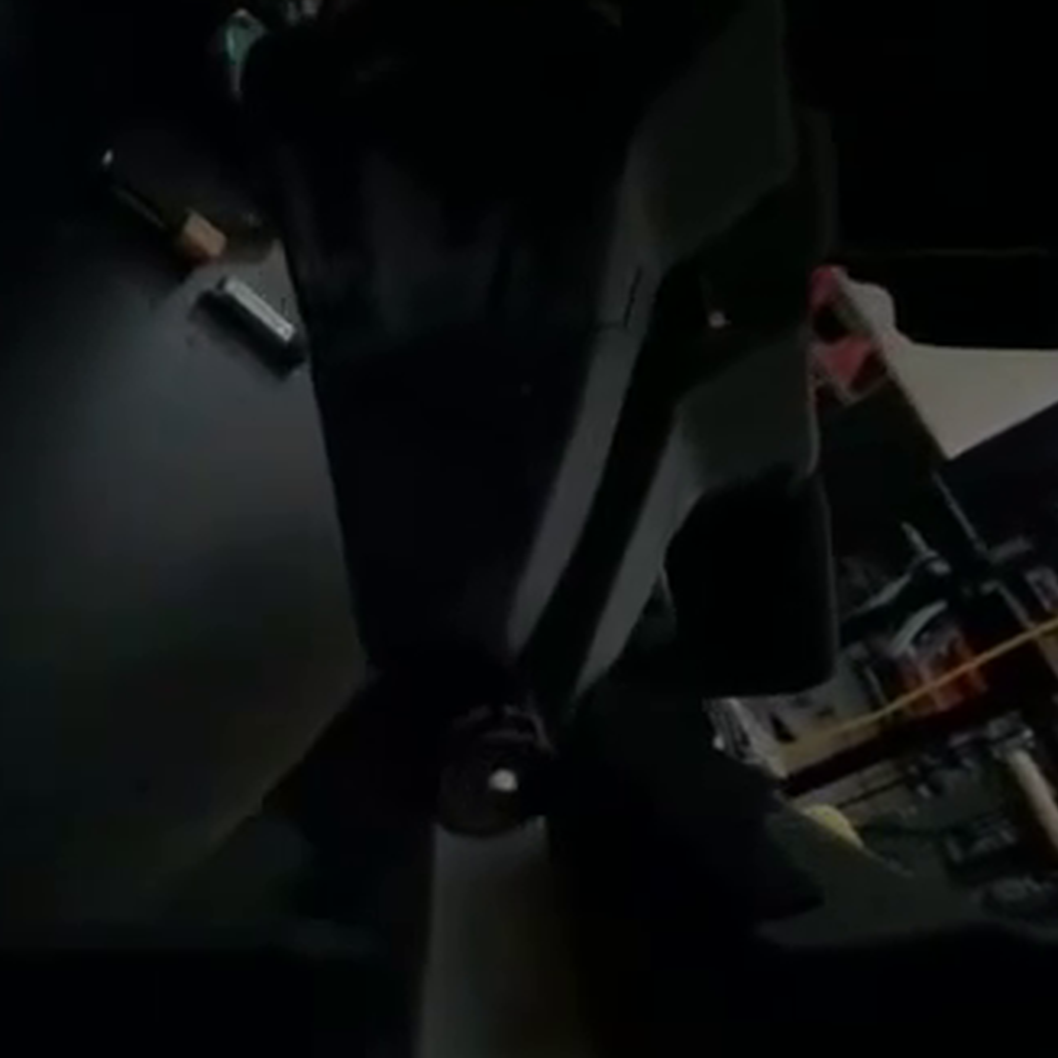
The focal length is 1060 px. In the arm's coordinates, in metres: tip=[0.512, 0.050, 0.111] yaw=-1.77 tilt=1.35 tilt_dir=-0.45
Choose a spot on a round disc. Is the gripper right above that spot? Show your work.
Round disc: pixel (486, 768)
Spot straight below the gripper: (479, 703)
Gap right in the picture ≈ -0.011 m
Gap up in the picture ≈ -0.018 m
Picture right, in the arm's axes = (cos(yaw), sin(yaw)) = (cos(-1.77), sin(-1.77)) = (-0.198, -0.980)
Picture up, in the arm's axes = (-sin(yaw), cos(yaw)) = (0.980, -0.198)
Move = gap right × picture right + gap up × picture up = -0.011 × (-0.198, -0.980) + (-0.018) × (0.980, -0.198) = (-0.015, 0.014) m
New position = tip + move = (0.512, 0.050) + (-0.015, 0.014) = (0.497, 0.064) m
Distance to move = √((-0.015)² + 0.014²) = 0.021 m
Lined up (within 0.02 m)? 0.021 ≥ 0.02, so no
